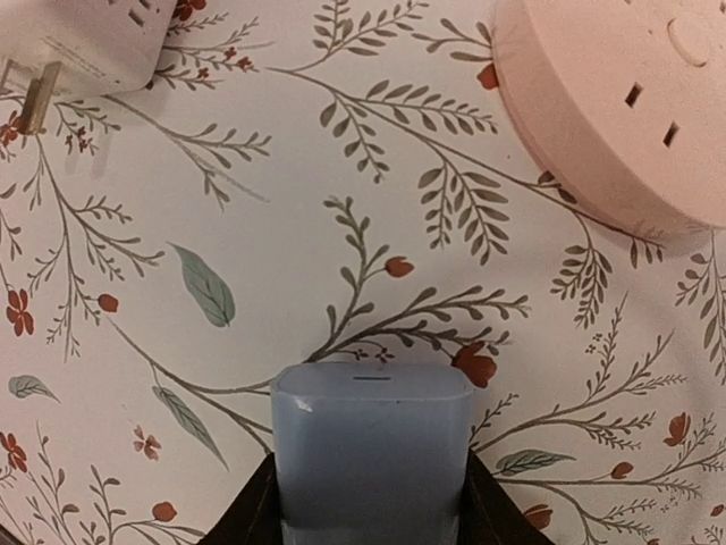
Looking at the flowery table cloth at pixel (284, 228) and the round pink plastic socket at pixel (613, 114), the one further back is the flowery table cloth.
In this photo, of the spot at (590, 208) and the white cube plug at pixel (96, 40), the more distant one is the spot at (590, 208).
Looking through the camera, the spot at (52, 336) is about 10.1cm away.
